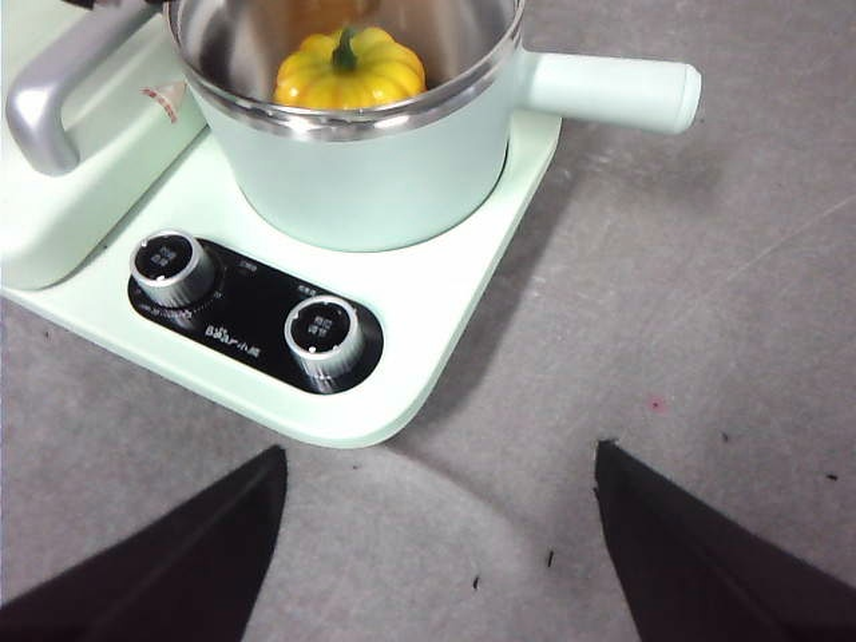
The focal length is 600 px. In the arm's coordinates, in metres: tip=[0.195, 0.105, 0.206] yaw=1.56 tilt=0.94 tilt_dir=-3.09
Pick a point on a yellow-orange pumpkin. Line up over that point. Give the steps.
Yellow-orange pumpkin: at (351, 70)
Spot straight below the gripper: (471, 600)
Gap right in the picture ≈ -0.050 m
Gap up in the picture ≈ 0.223 m
Picture right, in the arm's axes = (cos(yaw), sin(yaw)) = (cos(1.56), sin(1.56)) = (0.011, 1.000)
Picture up, in the arm's axes = (-sin(yaw), cos(yaw)) = (-1.000, 0.011)
Move = gap right × picture right + gap up × picture up = -0.050 × (0.011, 1.000) + 0.223 × (-1.000, 0.011) = (-0.224, -0.048) m
New position = tip + move = (0.195, 0.105) + (-0.224, -0.048) = (-0.029, 0.057) m
Distance to move = √((-0.224)² + (-0.048)²) = 0.229 m
Already lined up (within 0.02 m)? 0.229 ≥ 0.02, so no
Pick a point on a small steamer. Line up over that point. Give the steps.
Small steamer: at (389, 159)
Spot straight below the gripper: (471, 600)
Gap right in the picture ≈ -0.027 m
Gap up in the picture ≈ 0.151 m
Picture right, in the arm's axes = (cos(yaw), sin(yaw)) = (cos(1.56), sin(1.56)) = (0.011, 1.000)
Picture up, in the arm's axes = (-sin(yaw), cos(yaw)) = (-1.000, 0.011)
Move = gap right × picture right + gap up × picture up = -0.027 × (0.011, 1.000) + 0.151 × (-1.000, 0.011) = (-0.151, -0.025) m
New position = tip + move = (0.195, 0.105) + (-0.151, -0.025) = (0.044, 0.080) m
Distance to move = √((-0.151)² + (-0.025)²) = 0.153 m
Already lined up (within 0.02 m)? 0.153 ≥ 0.02, so no
